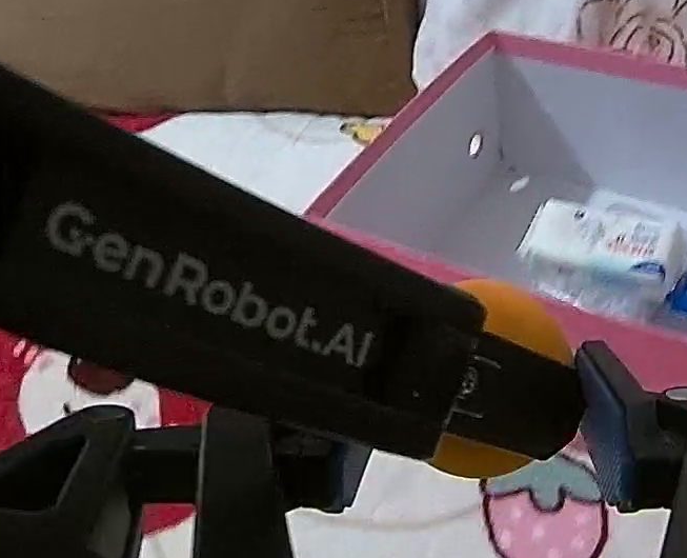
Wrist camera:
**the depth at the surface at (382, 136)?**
About 413mm

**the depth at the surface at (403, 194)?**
About 446mm

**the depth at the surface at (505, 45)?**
About 475mm

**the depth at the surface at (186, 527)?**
About 377mm

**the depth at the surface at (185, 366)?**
About 66mm

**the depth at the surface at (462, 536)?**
About 352mm

